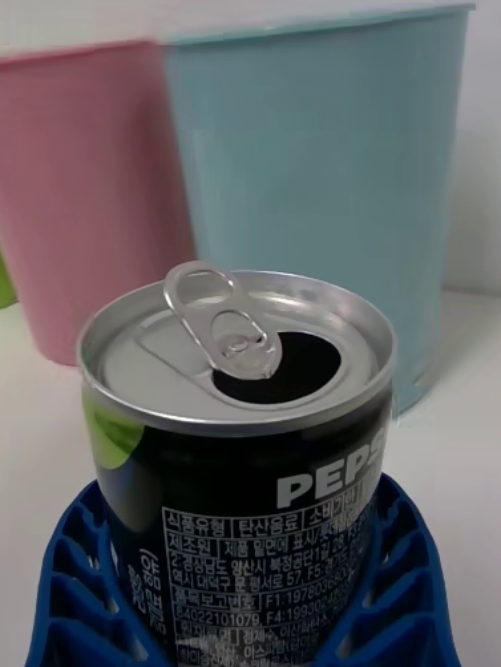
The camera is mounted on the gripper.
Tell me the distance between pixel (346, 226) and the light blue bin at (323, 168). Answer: 1.2 inches
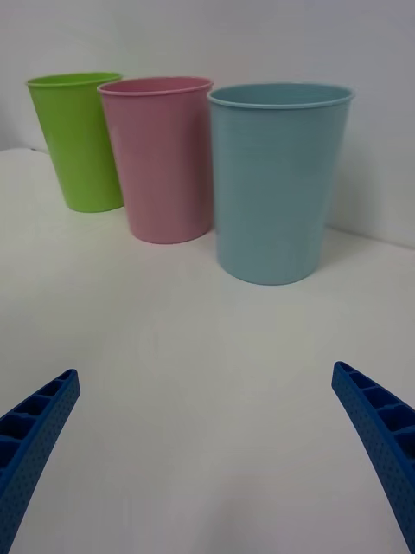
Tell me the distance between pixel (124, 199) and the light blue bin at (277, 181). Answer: 10.8 inches
